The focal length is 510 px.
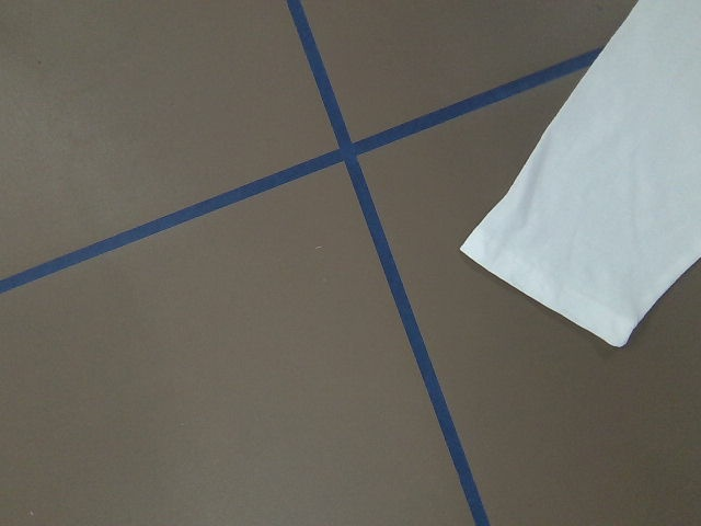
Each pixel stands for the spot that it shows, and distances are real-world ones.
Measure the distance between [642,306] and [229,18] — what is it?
0.373 meters

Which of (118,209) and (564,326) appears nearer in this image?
(564,326)

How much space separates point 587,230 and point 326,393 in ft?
0.740

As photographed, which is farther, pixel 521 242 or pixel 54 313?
pixel 54 313

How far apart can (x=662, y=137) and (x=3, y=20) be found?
20.34 inches

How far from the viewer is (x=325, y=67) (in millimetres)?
384

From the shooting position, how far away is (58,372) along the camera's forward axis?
409 mm

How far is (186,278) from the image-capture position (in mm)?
397

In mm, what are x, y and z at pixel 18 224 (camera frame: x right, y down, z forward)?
(-270, -34, 411)

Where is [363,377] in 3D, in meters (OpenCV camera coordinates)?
(0.009, 0.084, 0.384)

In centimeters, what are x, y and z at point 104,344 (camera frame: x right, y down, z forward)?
(-19.6, 6.3, 40.5)

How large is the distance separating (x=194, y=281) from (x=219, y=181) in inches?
3.14

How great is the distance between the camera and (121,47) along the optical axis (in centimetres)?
40.0

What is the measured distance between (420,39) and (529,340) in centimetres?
23.6

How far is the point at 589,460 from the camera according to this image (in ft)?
1.211

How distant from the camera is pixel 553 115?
0.368 metres

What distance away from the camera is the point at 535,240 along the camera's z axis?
369 millimetres

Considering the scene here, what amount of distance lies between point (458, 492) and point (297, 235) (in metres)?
0.227

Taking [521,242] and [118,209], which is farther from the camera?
[118,209]

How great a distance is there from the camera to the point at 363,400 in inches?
15.13

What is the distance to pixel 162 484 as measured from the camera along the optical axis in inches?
15.83
